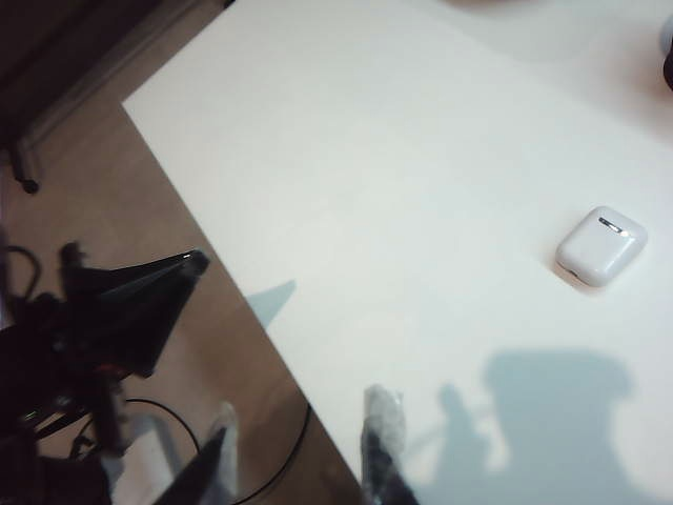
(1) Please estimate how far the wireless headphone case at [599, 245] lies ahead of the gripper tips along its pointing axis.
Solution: ~23.3 cm
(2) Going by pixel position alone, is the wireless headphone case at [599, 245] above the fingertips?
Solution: Yes
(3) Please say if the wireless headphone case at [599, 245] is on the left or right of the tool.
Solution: Right
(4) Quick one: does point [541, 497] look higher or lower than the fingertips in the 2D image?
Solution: Lower
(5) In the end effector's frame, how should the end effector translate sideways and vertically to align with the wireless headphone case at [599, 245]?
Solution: Right: 18.6 cm, down: 9.3 cm
